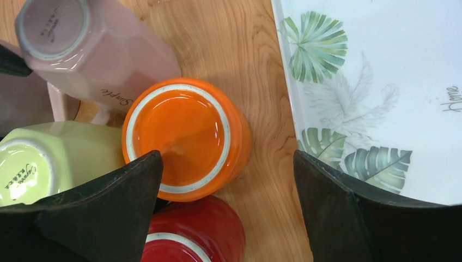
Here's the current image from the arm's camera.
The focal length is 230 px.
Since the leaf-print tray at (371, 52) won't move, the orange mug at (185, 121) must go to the right in the image to meet it.
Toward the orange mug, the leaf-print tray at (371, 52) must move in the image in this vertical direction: down.
